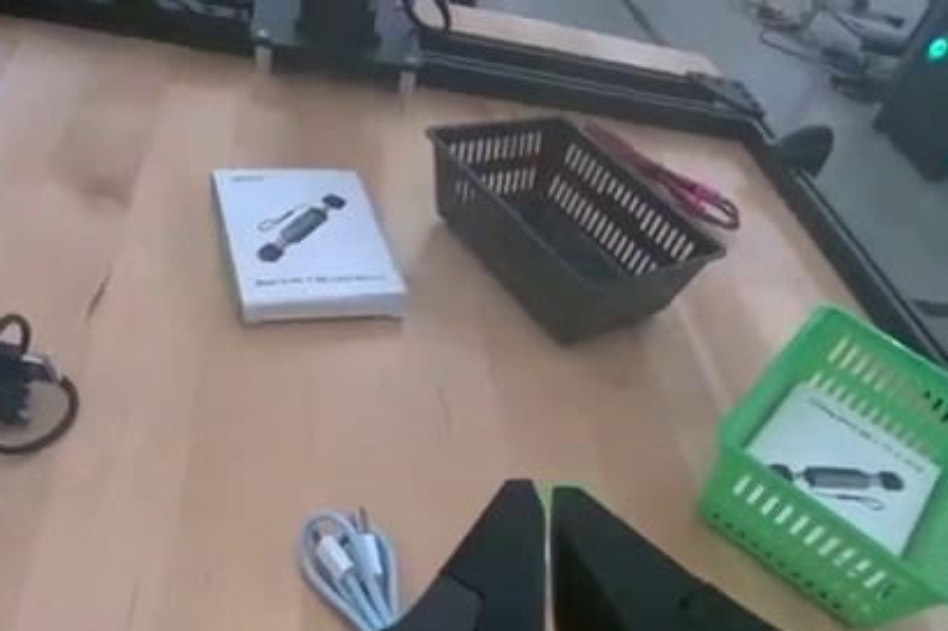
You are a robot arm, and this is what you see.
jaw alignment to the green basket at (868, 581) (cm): right by 15.1, down by 12.0
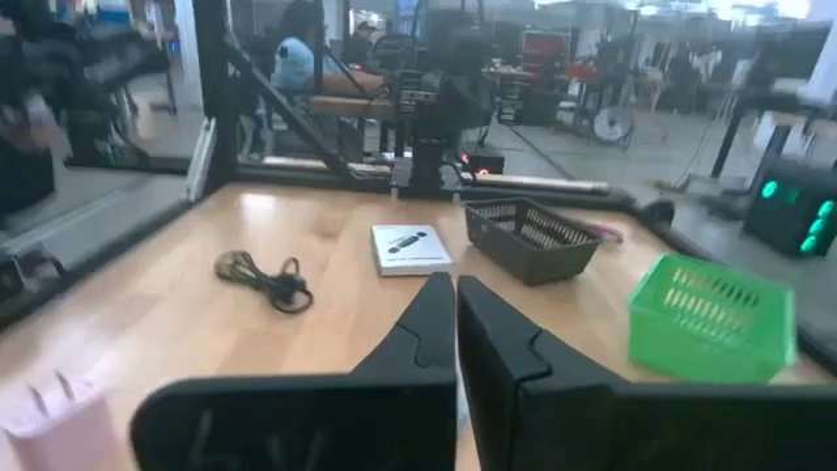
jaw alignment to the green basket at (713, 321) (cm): right by 29.0, down by 17.6
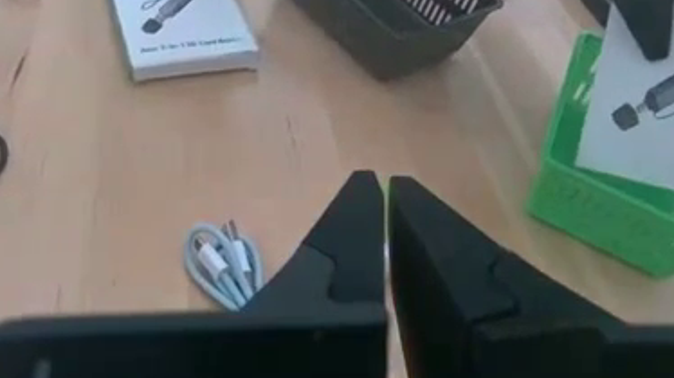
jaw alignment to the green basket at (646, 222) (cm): right by 15.9, down by 10.9
